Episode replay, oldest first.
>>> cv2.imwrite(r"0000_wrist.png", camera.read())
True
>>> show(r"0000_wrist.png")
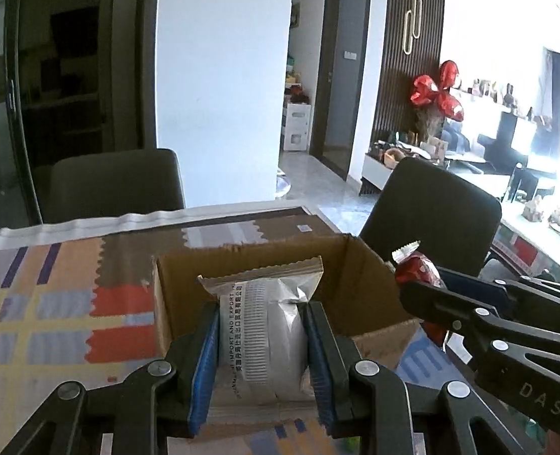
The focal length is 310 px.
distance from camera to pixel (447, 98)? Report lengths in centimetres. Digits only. 218.6
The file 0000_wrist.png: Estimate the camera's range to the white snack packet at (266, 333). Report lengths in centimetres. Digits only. 10.1
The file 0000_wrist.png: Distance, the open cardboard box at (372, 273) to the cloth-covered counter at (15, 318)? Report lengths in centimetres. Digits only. 52.5
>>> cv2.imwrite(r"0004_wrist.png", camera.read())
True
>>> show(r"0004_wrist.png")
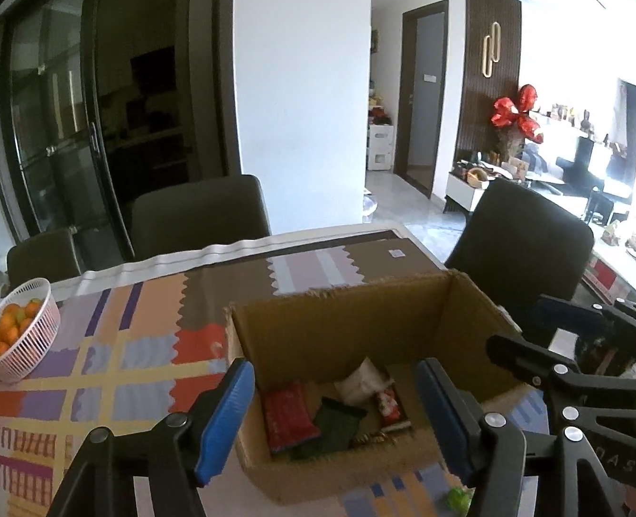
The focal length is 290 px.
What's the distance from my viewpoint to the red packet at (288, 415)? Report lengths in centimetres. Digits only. 27.1
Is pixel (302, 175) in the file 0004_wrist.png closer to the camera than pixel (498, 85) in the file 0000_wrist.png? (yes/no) yes
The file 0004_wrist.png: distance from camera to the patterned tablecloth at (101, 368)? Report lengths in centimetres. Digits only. 33.8
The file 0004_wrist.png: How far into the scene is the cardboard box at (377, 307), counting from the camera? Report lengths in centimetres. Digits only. 27.3
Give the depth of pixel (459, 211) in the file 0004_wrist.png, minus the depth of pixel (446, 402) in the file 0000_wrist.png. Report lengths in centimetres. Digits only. 243.7
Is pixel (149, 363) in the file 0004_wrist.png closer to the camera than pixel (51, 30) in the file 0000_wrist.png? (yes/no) yes
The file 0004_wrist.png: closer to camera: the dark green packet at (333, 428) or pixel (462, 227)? dark green packet at (333, 428)
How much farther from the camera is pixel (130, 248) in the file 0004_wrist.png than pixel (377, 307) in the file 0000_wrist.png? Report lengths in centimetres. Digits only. 111.4
